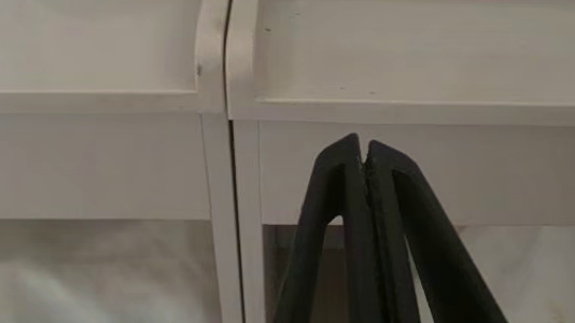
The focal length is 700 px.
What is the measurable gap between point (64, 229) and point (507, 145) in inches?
17.31

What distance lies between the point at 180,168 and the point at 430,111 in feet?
0.49

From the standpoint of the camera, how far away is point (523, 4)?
0.46 metres

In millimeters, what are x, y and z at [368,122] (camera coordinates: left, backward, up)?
(-44, -381, 21)

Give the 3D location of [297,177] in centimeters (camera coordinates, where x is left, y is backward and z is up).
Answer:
(-0.5, -41.3, -0.9)

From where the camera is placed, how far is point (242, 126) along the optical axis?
0.39 m

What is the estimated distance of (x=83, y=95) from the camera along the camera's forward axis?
378 mm

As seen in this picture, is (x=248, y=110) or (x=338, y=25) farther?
(x=338, y=25)

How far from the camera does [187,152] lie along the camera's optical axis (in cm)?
40.8

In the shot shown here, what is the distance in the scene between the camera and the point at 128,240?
67.7 centimetres

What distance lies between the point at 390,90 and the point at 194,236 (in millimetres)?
356

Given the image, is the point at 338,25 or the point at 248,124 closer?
the point at 248,124

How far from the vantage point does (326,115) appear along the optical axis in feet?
1.25

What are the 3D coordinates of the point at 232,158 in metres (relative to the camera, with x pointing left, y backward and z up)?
(0.033, -0.415, 0.002)

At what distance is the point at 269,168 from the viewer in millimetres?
414

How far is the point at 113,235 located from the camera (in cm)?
67.7

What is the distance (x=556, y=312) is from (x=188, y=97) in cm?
43.8

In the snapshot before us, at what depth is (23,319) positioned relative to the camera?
2.125ft

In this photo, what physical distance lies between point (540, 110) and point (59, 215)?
0.29 metres

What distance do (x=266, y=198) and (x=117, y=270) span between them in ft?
0.96
